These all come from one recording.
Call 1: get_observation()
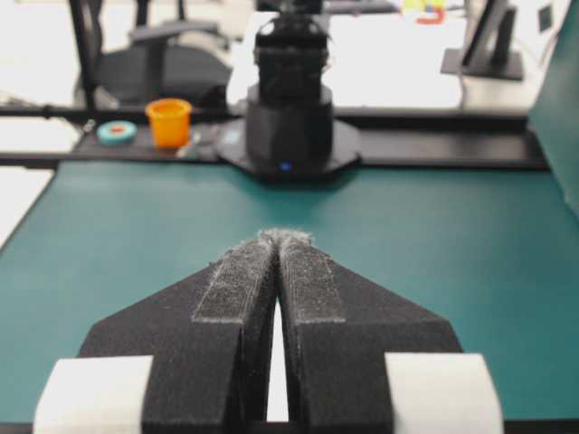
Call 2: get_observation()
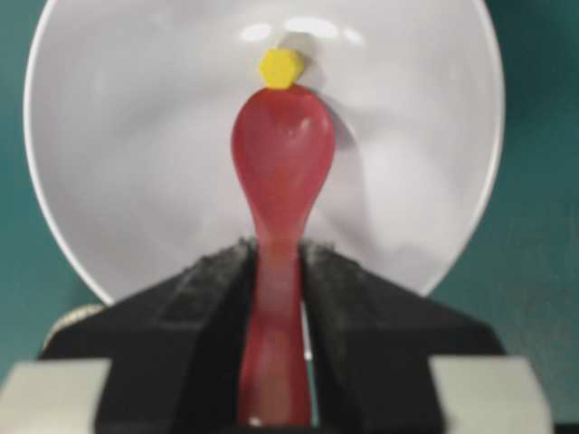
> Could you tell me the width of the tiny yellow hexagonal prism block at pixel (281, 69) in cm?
1.6cm
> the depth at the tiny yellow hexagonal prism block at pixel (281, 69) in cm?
20.0cm
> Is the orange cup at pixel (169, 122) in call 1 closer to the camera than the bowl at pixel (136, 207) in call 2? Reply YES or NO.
NO
